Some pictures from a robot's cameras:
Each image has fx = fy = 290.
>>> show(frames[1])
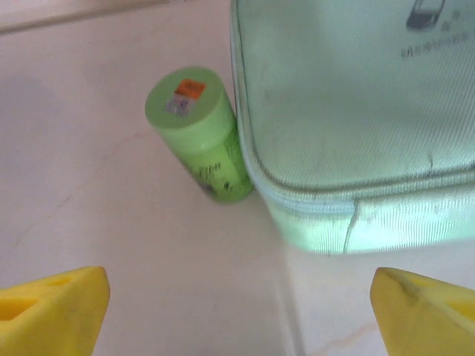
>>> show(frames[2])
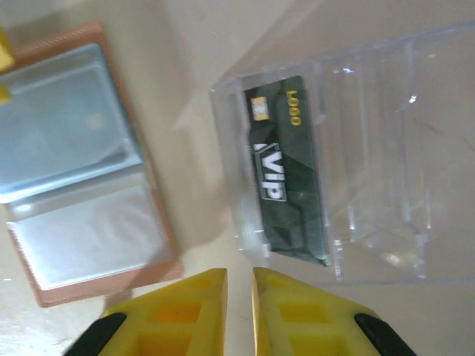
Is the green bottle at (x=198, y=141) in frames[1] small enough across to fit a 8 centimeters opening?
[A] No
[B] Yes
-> B
